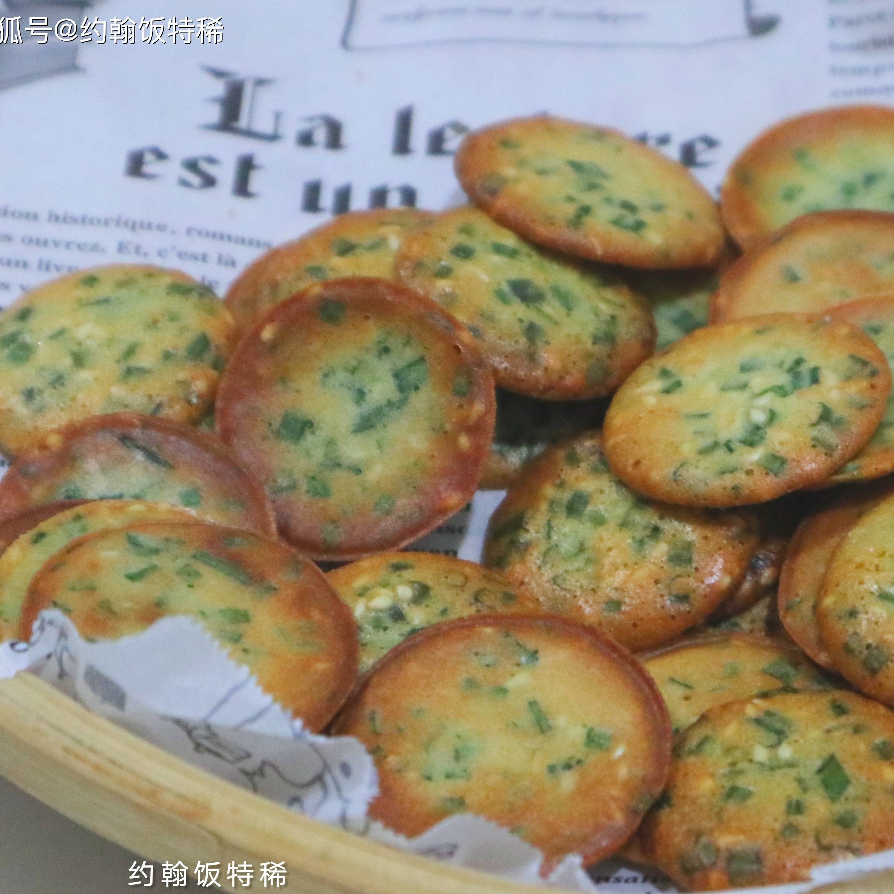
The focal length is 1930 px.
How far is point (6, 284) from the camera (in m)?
0.362
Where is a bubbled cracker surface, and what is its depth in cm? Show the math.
Pixel: (218, 597)
Opposite edges: (55, 557), (355, 650)
Span in the image = √((355 − 55)² + (650 − 557)²) = 314 px
Real span ≈ 4.7 cm
Distance = focal length × real span / span in the image = 1930 × 4.7 / 314 = 28.9 cm
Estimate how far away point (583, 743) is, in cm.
28.8
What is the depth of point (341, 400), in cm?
33.3
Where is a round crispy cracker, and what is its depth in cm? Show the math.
Pixel: (514, 731)
Opposite edges: (345, 705), (669, 757)
Span in the image = √((669 − 345)² + (757 − 705)²) = 328 px
Real span ≈ 4.9 cm
Distance = focal length × real span / span in the image = 1930 × 4.9 / 328 = 28.8 cm
